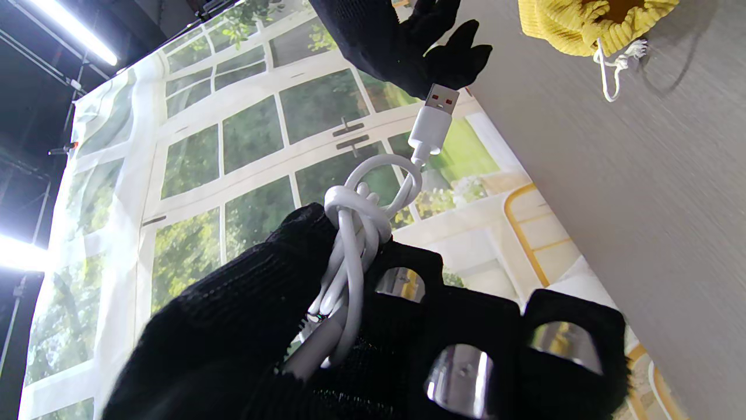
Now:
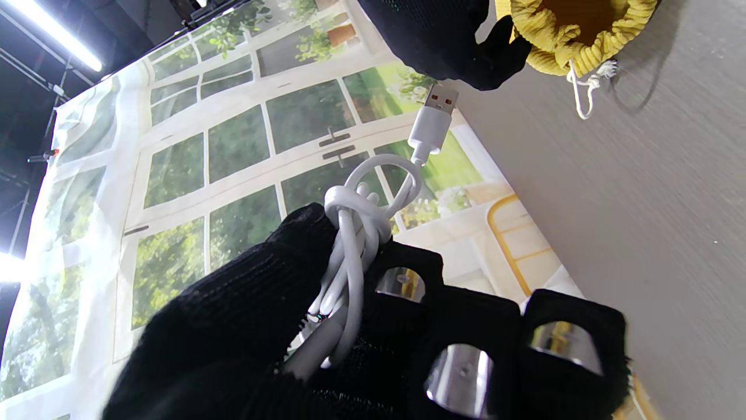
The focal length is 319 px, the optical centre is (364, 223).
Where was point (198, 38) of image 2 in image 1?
[211, 29]
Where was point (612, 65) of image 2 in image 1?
[641, 44]
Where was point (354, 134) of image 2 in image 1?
[368, 124]
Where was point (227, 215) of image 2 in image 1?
[242, 205]
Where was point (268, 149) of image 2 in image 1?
[282, 140]
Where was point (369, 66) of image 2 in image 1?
hidden
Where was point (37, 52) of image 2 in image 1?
[55, 47]
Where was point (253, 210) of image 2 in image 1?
[268, 200]
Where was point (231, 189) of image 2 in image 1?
[245, 180]
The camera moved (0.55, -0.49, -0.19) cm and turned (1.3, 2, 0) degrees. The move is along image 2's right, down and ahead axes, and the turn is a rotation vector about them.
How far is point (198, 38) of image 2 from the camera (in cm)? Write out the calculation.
Match in image 1: (211, 29)
Lens distortion: small
With the camera's turn undone = (211, 29) rotated by (-1.3, -2, 0) degrees = (199, 36)
Disparity in y = 36 - 38 = -2 px, too small to triangulate
Depth by eye ≈ 94.6 cm
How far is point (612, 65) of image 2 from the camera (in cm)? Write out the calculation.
Match in image 1: (641, 44)
Lens distortion: small
With the camera's turn undone = (641, 44) rotated by (-1.3, -2, 0) degrees = (619, 58)
Disparity in x = 619 - 612 = 7 px, too small to triangulate
Depth by eye ≈ 24.7 cm
